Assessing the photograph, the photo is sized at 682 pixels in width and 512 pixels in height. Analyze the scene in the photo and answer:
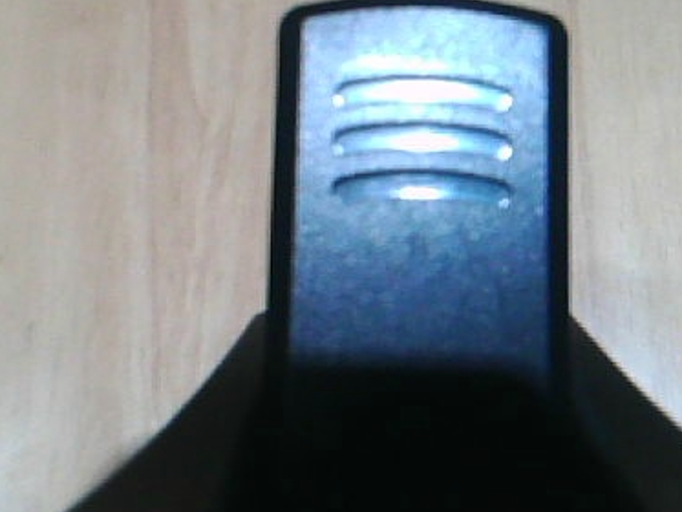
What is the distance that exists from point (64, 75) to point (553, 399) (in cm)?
20.2

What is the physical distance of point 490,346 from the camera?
3.61 inches

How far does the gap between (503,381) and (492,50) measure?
3.5cm

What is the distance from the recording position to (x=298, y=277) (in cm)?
9.4

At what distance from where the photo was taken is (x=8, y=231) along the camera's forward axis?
24.8cm

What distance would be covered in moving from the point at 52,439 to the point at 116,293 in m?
0.037

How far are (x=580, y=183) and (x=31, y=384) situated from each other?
0.477 feet

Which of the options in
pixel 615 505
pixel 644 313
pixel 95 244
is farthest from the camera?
pixel 95 244

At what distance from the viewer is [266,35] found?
0.816ft

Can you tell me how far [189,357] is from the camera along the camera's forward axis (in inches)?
9.12

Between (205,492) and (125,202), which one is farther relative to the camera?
(125,202)

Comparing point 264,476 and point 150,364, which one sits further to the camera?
point 150,364

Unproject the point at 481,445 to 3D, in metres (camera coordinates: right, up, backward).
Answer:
(0.013, -0.017, -0.085)

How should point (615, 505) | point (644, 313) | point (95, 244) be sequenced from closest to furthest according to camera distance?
point (615, 505) < point (644, 313) < point (95, 244)

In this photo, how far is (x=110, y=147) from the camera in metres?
0.249

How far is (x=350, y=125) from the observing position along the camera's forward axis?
95 mm

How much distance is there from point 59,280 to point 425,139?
0.170m

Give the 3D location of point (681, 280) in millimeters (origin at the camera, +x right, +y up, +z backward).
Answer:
(82, -6, -215)

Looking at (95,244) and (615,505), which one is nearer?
(615,505)

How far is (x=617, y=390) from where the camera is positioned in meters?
0.094

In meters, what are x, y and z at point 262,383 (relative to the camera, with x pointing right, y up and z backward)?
(-0.008, -0.013, -0.096)

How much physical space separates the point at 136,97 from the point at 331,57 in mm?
166

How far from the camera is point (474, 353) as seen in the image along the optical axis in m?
0.091
